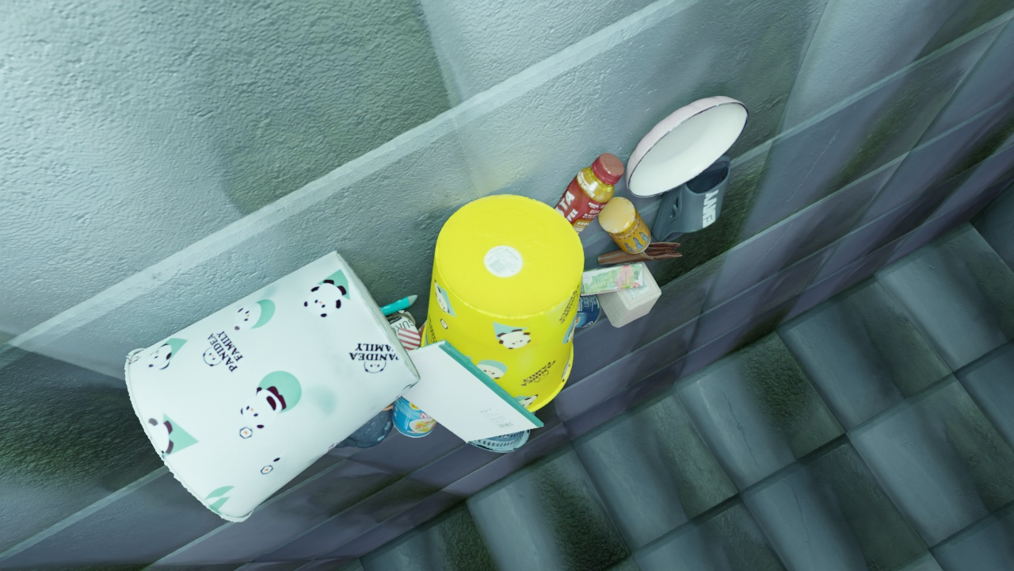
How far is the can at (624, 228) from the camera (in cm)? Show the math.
Edge pixels: (606, 204), (646, 249)
Physical span ≈ 9.6 cm
Span in the image = √((646 − 606)² + (249 − 204)²) = 60 px
Focal length ≈ 730 px
Distance = focal length × physical span / span in the image = 730 × 9.6 / 60 = 116.8 cm
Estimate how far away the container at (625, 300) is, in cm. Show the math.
Edge pixels: (606, 316), (655, 280)
Physical span ≈ 11.9 cm
Span in the image = √((655 − 606)² + (316 − 280)²) = 61 px
Distance = focal length × physical span / span in the image = 730 × 11.9 / 61 = 142.4 cm
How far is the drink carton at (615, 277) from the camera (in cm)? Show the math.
Edge pixels: (581, 284), (641, 274)
Physical span ≈ 11.1 cm
Span in the image = √((641 − 581)² + (284 − 274)²) = 61 px
Distance = focal length × physical span / span in the image = 730 × 11.1 / 61 = 132.8 cm
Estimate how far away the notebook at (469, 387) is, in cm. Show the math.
Edge pixels: (410, 351), (512, 432)
Physical span ≈ 17.8 cm
Span in the image = √((512 − 410)² + (432 − 351)²) = 130 px
Distance = focal length × physical span / span in the image = 730 × 17.8 / 130 = 100.0 cm
